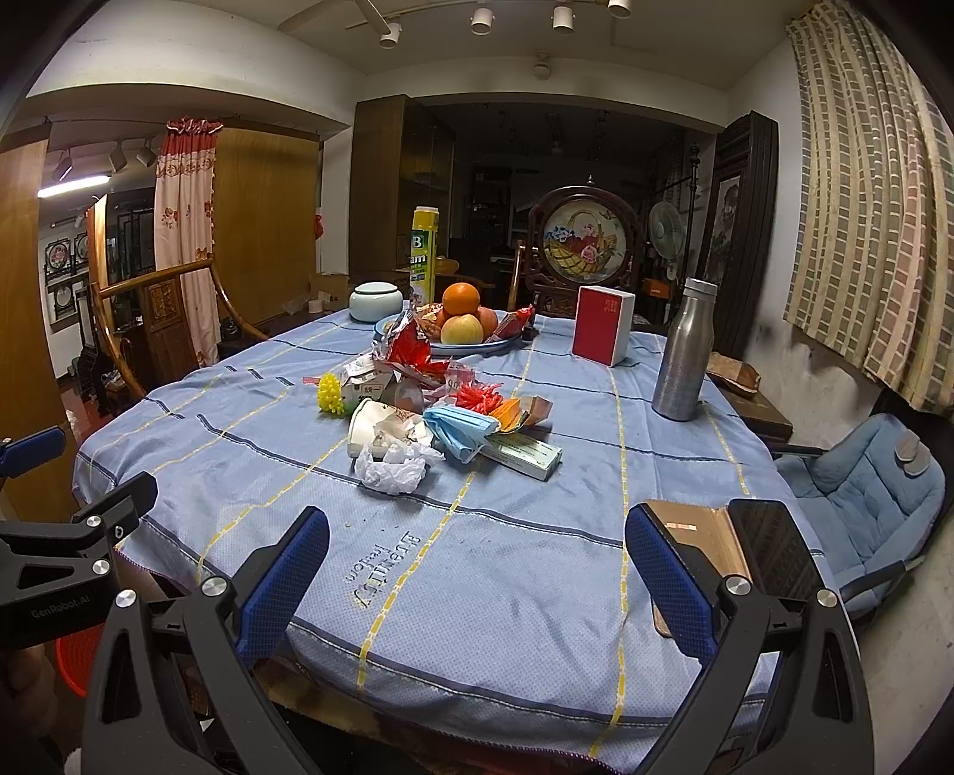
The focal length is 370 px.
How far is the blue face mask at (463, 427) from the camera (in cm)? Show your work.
Physical size ≈ 6.4 cm
Opposite edges: (438, 404), (483, 445)
Size in pixels = sqrt((483 - 438)^2 + (445 - 404)^2) = 61 px
Distance from the camera = focal length * physical size / size in pixels = 370 * 6.4 / 61 = 38.8 cm
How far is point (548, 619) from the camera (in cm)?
20.7
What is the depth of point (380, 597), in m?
0.22
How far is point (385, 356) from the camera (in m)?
0.40
